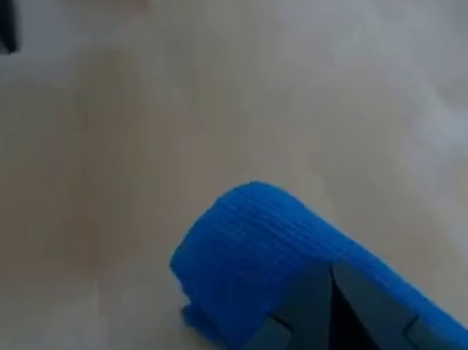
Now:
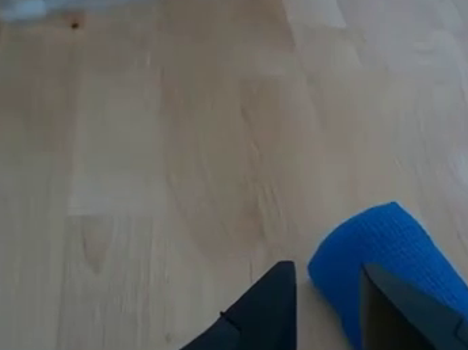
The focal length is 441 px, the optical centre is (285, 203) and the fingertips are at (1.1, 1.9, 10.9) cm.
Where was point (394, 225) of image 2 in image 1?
[262, 207]
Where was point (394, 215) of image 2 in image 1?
[259, 195]
